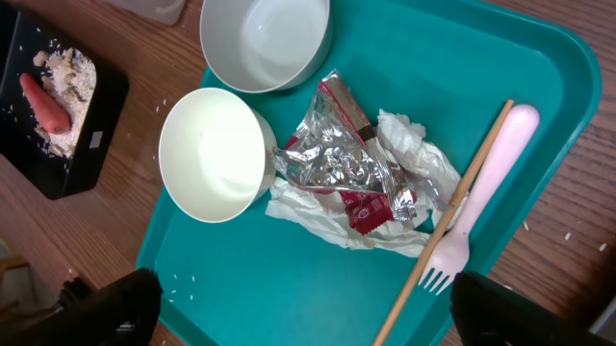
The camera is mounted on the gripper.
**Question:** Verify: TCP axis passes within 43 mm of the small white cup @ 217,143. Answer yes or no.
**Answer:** no

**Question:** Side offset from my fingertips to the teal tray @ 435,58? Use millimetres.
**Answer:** right: 101 mm

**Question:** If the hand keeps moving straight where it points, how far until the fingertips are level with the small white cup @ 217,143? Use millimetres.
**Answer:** about 227 mm

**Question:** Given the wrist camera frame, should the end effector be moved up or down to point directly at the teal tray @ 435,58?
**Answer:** up

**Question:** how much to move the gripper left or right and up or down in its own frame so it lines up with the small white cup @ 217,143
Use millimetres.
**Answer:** left: 91 mm, down: 34 mm

